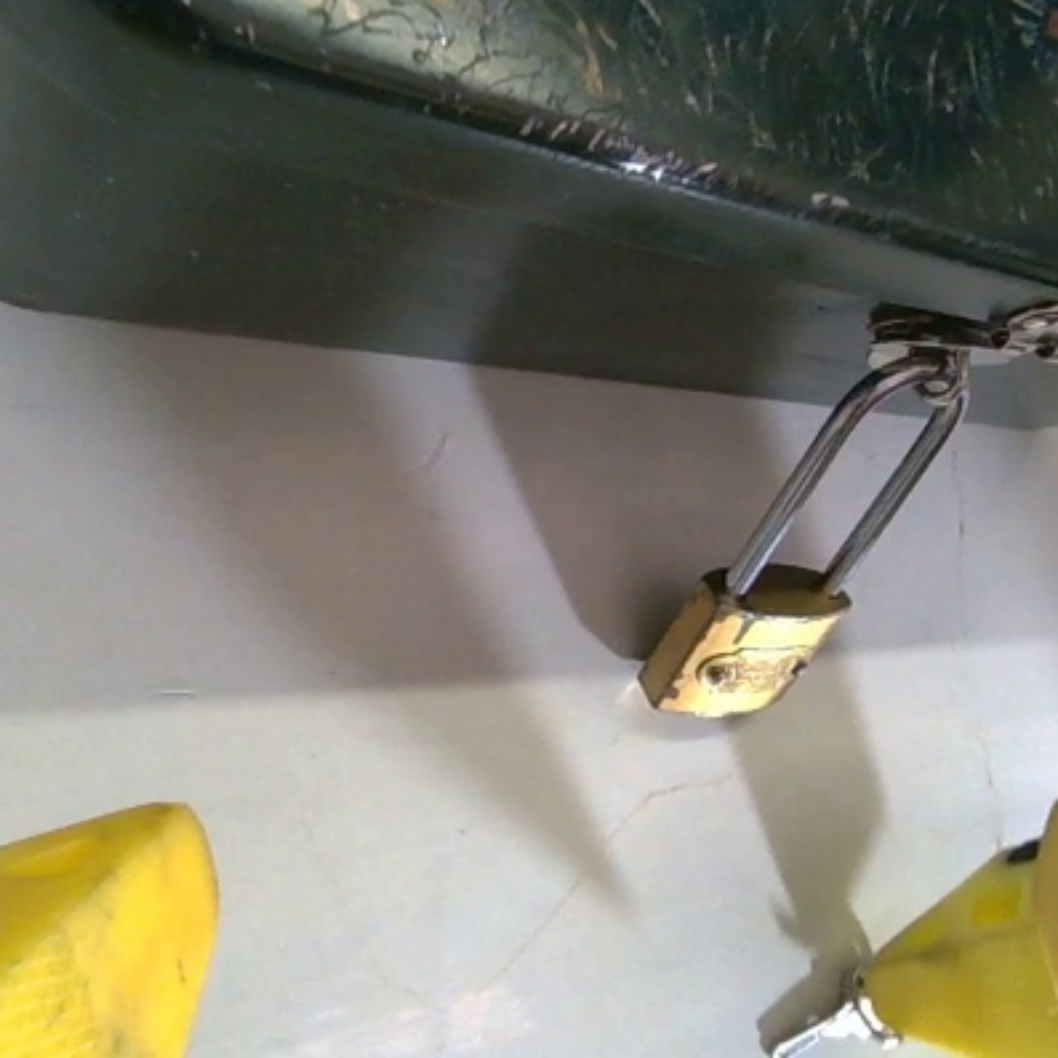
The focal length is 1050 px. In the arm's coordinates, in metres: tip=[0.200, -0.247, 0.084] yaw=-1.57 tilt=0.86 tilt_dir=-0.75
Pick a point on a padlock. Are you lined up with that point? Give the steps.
Padlock: pixel (744, 638)
Going straight down, the gripper lands at: (317, 766)
Error right in the image ≈ 0.062 m
Error up in the image ≈ 0.017 m
Image right, in the arm's axes = (cos(yaw), sin(yaw)) = (cos(-1.57), sin(-1.57)) = (0.001, -1.000)
Image up, in the arm's axes = (-sin(yaw), cos(yaw)) = (1.000, 0.001)
Move = error right · image right + error up · image up = 0.062 · (0.001, -1.000) + 0.017 · (1.000, 0.001) = (0.017, -0.062) m
Goal = tip + move = (0.200, -0.247) + (0.017, -0.062) = (0.217, -0.309) m
Length of the move = √(0.017² + (-0.062)²) = 0.064 m
Lined up (within 0.02 m)? 0.064 ≥ 0.02, so no
